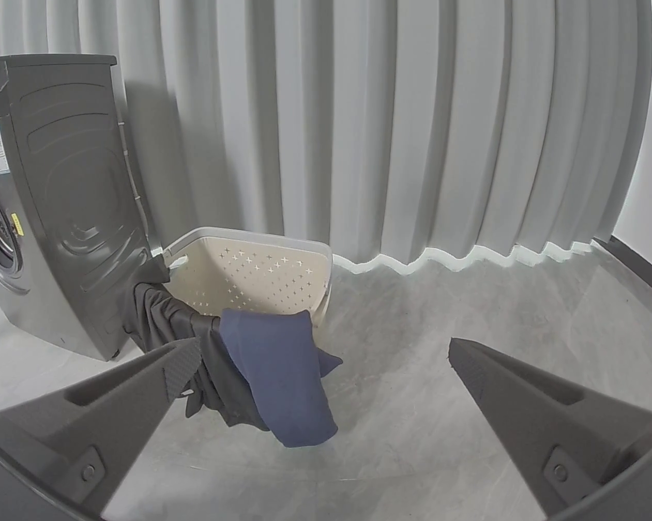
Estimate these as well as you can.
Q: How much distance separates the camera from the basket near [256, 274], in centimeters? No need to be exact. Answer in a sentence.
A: It's 71 centimetres away.
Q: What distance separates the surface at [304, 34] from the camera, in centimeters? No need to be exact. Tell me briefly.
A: 60 centimetres, roughly.
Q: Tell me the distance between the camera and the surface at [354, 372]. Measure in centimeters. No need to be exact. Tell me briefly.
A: Close to 73 centimetres.
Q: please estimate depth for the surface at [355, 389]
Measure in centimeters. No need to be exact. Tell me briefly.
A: Roughly 69 centimetres from the viewpoint.
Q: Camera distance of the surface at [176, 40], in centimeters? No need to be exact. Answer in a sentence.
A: I'd say 57 centimetres.
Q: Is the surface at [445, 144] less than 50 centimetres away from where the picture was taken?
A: no
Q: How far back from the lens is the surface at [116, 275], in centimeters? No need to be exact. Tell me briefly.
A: Approximately 71 centimetres.
